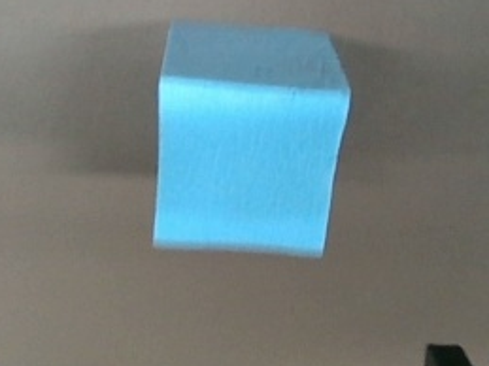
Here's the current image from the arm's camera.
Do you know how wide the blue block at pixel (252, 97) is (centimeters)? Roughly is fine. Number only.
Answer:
6
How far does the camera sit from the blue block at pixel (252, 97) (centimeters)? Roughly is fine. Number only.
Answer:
22
